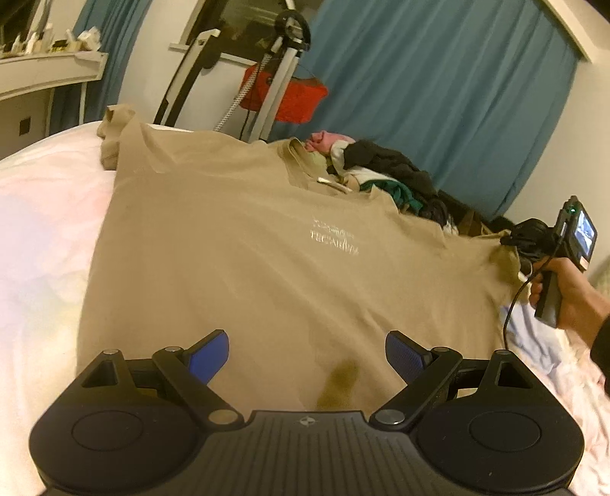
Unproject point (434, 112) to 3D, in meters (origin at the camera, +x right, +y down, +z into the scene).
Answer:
(0.712, -0.869, 1.318)

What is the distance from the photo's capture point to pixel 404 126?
1368 millimetres

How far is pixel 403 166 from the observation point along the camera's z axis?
111.7 cm

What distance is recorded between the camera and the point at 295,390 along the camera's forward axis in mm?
171

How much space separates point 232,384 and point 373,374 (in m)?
0.106

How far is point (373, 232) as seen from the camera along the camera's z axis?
40.0 cm

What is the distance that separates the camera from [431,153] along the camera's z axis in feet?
4.774

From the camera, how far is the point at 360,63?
1157 millimetres

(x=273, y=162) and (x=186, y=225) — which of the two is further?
(x=273, y=162)

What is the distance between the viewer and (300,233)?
1.050ft

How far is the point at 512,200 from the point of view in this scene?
5.386 ft

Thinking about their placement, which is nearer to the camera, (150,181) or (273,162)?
(150,181)

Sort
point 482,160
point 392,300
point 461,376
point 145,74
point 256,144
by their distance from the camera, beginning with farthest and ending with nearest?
point 482,160 > point 145,74 > point 256,144 > point 392,300 > point 461,376

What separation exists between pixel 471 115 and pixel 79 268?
72.84 inches

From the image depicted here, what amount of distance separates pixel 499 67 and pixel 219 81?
1644 mm

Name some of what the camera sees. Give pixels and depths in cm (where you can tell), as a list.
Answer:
- tan T-shirt [248, 260]: 24.8 cm
- bed [41, 213]
- blue curtain [438, 95]: 125.6 cm

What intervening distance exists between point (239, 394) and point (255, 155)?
14.58 inches

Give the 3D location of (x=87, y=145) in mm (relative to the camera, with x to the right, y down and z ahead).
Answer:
(-304, -167, 276)
